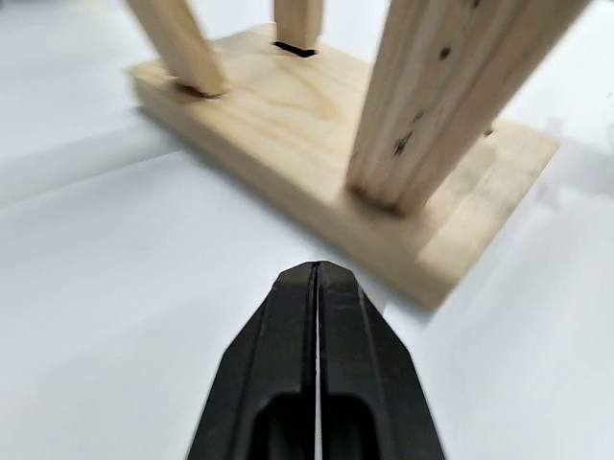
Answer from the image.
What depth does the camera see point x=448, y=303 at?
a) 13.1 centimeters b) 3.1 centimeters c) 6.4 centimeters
a)
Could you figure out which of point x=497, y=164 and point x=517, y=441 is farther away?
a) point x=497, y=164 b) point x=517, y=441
a)
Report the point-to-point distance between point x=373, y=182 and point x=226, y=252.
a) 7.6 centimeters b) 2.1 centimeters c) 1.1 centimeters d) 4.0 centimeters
a)
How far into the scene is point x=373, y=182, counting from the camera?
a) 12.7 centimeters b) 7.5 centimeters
a)
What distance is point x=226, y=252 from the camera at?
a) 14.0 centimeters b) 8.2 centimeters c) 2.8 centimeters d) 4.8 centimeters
a)
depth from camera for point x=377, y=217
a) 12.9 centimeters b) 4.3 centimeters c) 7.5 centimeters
a)
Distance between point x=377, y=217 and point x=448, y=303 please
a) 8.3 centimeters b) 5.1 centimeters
b)
